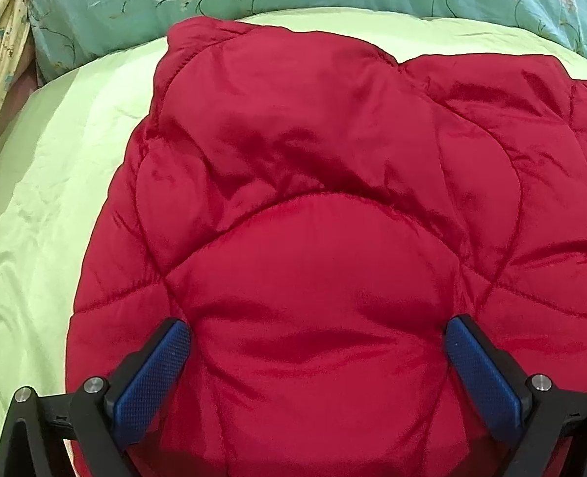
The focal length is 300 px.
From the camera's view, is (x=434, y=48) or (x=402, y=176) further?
(x=434, y=48)

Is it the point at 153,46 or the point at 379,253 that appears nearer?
the point at 379,253

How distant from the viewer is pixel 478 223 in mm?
105

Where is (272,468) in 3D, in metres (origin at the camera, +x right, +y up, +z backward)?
(-0.009, -0.078, -0.081)

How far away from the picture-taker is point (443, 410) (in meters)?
0.085

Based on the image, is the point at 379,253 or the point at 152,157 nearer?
the point at 379,253

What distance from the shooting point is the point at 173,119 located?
12.8 cm

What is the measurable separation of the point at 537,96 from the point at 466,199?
109 millimetres

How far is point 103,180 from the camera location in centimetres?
25.7

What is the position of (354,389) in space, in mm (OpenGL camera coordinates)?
(20, -51, -92)

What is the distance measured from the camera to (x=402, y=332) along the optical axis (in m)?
0.100

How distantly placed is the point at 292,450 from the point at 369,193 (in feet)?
0.325

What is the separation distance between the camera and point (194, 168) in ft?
0.404

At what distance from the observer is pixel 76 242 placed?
0.724 ft

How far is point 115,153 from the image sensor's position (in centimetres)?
27.6

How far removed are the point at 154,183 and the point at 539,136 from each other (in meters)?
0.192

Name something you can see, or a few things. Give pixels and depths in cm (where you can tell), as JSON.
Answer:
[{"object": "lime-green sheet", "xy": [38, 215]}, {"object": "red quilted jacket", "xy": [332, 254], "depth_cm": 10.5}]

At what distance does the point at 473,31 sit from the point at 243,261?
52.1 cm
